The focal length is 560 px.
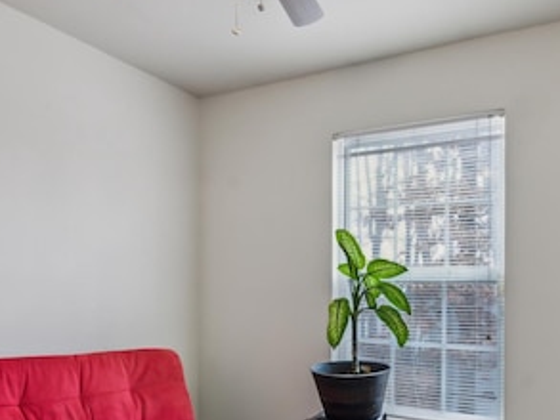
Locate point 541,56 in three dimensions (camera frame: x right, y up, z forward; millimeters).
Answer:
(1191, 686, 2571)

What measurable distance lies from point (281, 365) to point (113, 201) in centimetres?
130

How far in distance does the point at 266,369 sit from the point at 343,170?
4.02 feet

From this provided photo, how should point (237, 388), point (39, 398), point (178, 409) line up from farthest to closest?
point (237, 388)
point (178, 409)
point (39, 398)

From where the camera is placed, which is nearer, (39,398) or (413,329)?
(39,398)

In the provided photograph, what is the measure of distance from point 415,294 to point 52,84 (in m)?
2.05

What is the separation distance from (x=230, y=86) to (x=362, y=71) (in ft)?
2.78

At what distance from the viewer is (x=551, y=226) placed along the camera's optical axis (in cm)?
246

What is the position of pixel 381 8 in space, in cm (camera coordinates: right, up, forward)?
(45, 86, 252)

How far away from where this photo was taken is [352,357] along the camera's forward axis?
2727mm

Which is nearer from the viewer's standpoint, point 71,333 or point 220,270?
point 71,333

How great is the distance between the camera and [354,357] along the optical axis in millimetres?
2620

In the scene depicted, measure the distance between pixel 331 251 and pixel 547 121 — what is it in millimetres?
1247

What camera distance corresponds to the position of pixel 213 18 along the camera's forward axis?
8.74ft

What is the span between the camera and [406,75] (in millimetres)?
2954

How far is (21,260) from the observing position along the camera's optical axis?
261 cm

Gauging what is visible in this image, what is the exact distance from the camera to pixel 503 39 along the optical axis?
2.69 m

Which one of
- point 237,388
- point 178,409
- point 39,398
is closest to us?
point 39,398

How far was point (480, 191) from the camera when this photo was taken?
8.78ft

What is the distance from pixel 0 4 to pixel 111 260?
50.5 inches

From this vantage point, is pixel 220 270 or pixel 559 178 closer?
pixel 559 178

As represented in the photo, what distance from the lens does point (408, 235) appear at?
285 cm

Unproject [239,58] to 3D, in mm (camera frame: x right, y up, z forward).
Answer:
(-205, 791, 3093)
